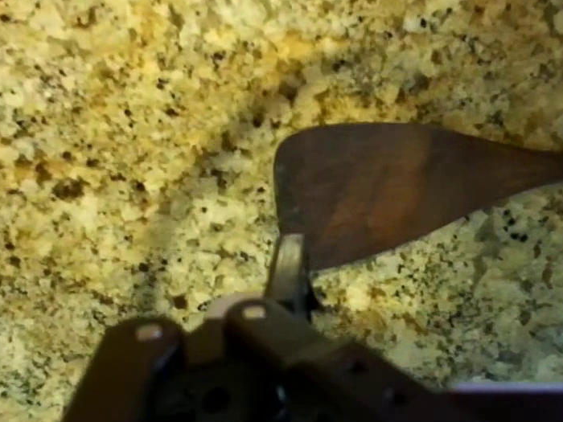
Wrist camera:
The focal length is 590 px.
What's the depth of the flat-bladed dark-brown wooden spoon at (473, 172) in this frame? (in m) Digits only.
0.294
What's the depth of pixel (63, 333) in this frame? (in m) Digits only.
0.343
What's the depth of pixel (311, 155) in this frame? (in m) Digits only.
0.276
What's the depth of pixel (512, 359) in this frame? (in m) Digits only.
0.340
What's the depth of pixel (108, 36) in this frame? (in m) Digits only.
0.288
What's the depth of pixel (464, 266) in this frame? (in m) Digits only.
0.320
